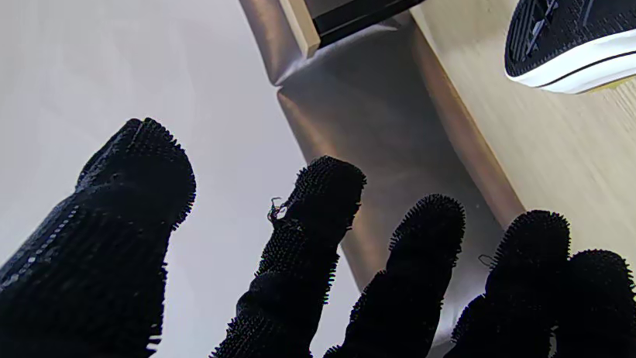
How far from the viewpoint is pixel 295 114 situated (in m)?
0.551

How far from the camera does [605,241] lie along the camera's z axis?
12.99 inches

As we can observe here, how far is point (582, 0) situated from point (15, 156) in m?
0.656

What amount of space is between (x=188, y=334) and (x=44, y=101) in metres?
0.374

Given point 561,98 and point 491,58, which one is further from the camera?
point 491,58

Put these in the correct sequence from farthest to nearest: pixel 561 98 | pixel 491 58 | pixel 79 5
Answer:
pixel 79 5 → pixel 491 58 → pixel 561 98

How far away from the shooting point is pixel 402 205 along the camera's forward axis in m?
0.515

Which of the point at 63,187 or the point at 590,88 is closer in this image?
the point at 590,88

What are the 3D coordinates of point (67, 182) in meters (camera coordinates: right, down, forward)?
(-0.325, 0.004, 0.556)

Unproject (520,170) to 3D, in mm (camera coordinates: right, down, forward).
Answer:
(206, -9, 427)

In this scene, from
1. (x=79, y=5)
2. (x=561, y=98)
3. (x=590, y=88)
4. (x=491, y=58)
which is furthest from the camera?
(x=79, y=5)

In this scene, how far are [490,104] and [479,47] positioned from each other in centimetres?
6.2

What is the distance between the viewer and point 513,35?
22.9 centimetres

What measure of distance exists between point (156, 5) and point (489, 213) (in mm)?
532

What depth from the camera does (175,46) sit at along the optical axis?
0.593m

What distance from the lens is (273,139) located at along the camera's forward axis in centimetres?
54.8

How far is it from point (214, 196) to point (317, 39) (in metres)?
0.269

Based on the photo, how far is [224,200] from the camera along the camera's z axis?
1.770 feet

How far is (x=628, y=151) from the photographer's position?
26.5 centimetres

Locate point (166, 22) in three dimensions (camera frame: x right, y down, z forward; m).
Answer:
(-0.216, -0.223, 0.600)

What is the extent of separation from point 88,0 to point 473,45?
1.761 ft

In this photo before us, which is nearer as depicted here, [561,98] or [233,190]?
[561,98]

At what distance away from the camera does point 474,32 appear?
409mm
